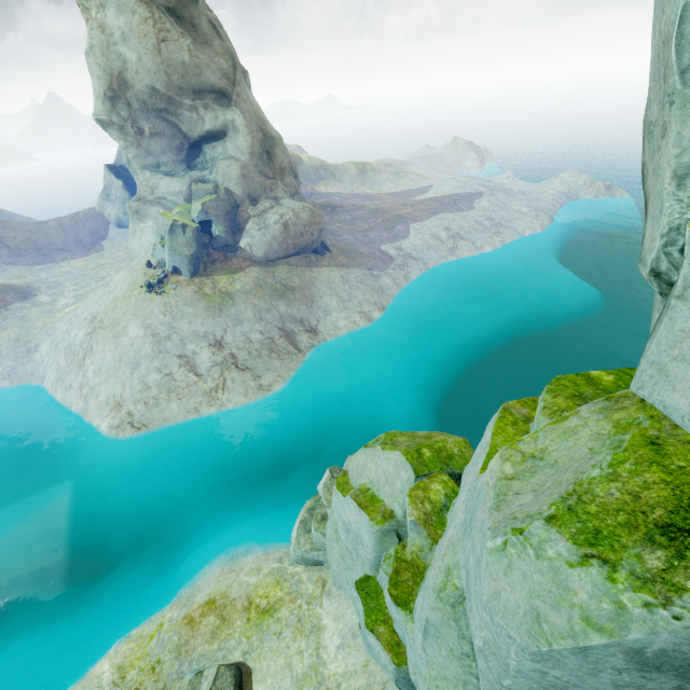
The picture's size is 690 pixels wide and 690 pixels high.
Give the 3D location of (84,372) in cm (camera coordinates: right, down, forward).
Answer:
(-1955, 206, 2591)

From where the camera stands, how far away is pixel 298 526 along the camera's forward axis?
15.3 m

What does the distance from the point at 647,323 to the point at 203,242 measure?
5204 centimetres

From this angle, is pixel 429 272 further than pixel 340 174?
No

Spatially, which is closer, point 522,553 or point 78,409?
point 522,553

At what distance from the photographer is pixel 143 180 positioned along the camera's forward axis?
104 feet

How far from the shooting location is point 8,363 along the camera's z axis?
29.5 m

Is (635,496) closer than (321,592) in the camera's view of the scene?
Yes

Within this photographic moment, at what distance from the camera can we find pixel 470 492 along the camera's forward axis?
4.47 meters

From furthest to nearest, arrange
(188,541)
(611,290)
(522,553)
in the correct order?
(611,290) > (188,541) > (522,553)

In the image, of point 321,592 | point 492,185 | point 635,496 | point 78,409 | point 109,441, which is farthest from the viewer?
point 492,185

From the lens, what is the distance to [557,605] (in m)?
2.17

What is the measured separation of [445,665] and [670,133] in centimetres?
607

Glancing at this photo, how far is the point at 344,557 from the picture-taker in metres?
11.5

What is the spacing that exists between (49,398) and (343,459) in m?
24.1

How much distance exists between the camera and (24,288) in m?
36.8

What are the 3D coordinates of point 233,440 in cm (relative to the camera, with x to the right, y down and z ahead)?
(-771, 659, 2383)

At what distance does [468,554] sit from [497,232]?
1881 inches

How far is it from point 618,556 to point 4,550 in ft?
101

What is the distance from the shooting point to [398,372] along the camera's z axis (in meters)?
27.3

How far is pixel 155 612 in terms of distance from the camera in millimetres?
14867

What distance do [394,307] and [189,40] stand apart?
2892 cm

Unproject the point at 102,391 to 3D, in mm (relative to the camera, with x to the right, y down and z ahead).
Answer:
(-17364, 3364, 24750)
